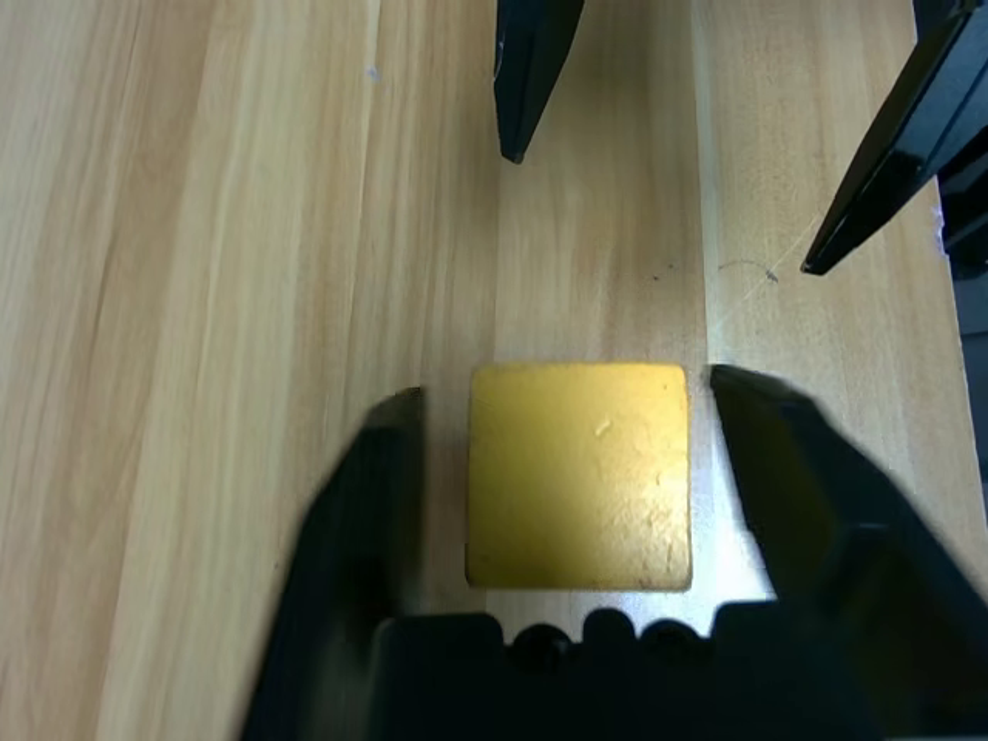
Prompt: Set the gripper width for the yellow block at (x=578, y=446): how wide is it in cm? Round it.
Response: 4 centimeters

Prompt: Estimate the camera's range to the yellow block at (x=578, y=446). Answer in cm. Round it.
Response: 11 centimeters

